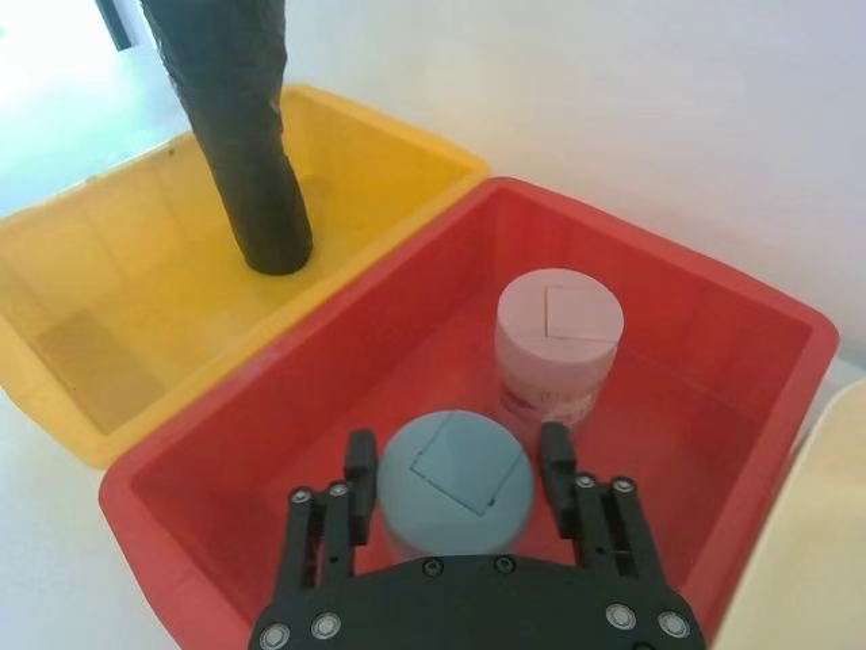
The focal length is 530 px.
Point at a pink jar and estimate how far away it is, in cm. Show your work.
Location: (560, 321)
Edge pixels: (498, 361), (613, 361)
Apparent size = 613 - 498 = 115 px
True size ≈ 4.2 cm
Depth = focal length · true size / apparent size = 530 · 4.2 / 115 = 19.4 cm
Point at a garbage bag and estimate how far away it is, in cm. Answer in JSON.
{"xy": [221, 46], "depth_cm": 22.6}
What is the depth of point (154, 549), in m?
0.16
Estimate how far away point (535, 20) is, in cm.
29.8
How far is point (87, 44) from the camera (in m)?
0.63
